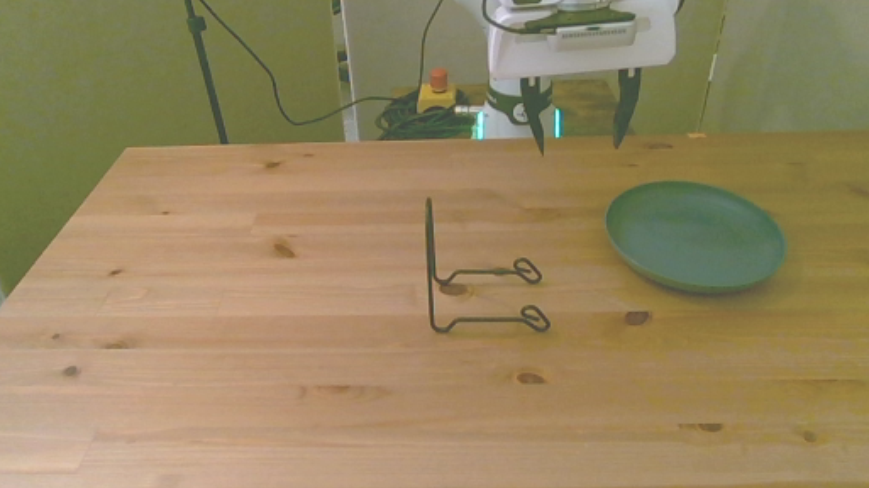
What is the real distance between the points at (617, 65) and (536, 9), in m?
0.114
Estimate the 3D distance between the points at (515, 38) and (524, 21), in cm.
2.4
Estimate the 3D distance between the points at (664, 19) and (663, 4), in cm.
1.6
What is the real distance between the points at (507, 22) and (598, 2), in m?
0.092
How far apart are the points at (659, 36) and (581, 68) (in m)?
0.085
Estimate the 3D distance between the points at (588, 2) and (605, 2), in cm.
1.8
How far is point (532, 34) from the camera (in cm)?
70.3
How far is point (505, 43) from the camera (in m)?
0.703
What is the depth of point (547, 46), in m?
0.706
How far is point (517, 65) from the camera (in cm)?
71.6
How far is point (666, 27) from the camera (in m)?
0.694
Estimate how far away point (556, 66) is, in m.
0.716
